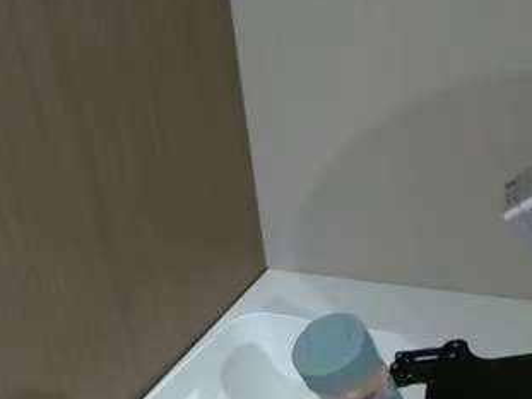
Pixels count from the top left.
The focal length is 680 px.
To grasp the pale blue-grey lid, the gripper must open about 1.9 in.
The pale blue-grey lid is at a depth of 15.9 in.
